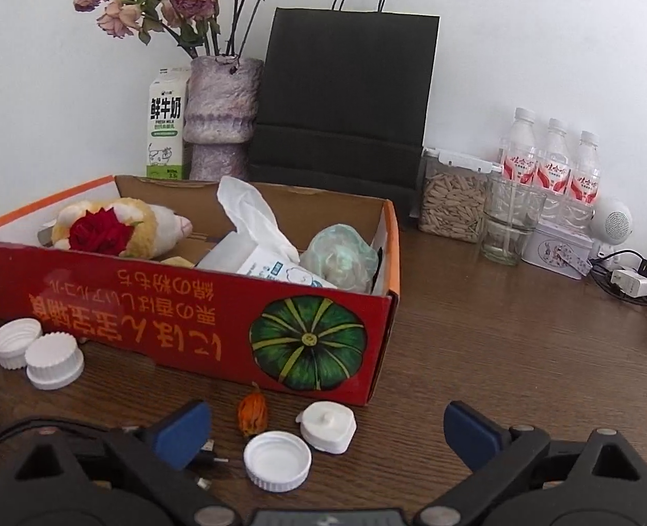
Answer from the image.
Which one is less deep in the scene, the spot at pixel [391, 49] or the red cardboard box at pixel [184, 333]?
red cardboard box at pixel [184, 333]

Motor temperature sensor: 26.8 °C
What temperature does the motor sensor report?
26.8 °C

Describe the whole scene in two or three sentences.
A red box with a picture of a green pumpkin sits on a dark wooden table, holding a plush toy, a pack of tissues and a crumpled plastic bag. Behind it are a vase of flowers, a milk carton, a black paper bag, a clear container and some water bottles against a pale wall. A few white caps lie on the table in front, near the gripper's two fingers.

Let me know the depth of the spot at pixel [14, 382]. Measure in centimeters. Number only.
17

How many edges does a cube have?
A cube has twelve edges.

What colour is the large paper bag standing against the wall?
Black

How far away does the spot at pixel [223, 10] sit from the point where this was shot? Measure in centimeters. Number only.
53

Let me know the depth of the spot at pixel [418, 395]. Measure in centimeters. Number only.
22

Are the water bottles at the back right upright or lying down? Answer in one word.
Upright

